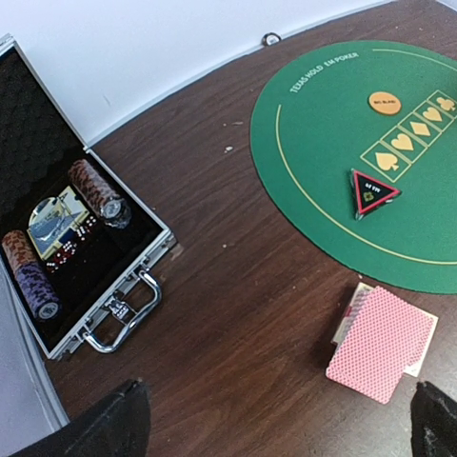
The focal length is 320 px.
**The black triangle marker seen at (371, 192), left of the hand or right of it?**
Right

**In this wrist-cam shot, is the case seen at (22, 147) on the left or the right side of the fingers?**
Left

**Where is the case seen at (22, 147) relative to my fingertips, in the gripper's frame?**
Left: 32.2 cm, up: 6.5 cm and forward: 26.0 cm

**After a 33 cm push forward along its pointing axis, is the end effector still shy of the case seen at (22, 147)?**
No

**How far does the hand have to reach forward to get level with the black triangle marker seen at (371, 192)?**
~28.9 cm

